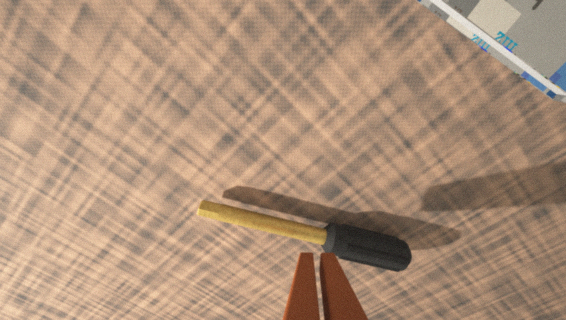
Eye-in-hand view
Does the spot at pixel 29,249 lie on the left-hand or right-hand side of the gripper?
left
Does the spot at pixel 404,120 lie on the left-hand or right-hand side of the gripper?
right
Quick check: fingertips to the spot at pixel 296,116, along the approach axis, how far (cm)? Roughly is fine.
About 3 centimeters along the axis.
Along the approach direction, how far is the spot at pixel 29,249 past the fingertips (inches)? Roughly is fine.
Close to 1 inch.
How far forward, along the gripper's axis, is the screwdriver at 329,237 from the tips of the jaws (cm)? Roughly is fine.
The screwdriver at 329,237: 2 centimeters.
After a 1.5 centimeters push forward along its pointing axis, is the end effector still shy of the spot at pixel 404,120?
yes
